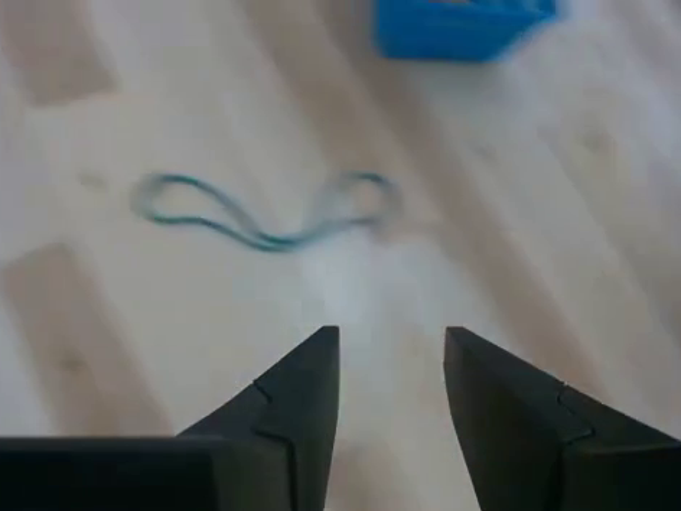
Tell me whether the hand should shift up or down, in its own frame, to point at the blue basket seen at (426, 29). up
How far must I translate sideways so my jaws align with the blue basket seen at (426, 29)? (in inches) right by 1.4 inches
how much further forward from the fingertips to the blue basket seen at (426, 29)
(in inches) ~8.7 inches
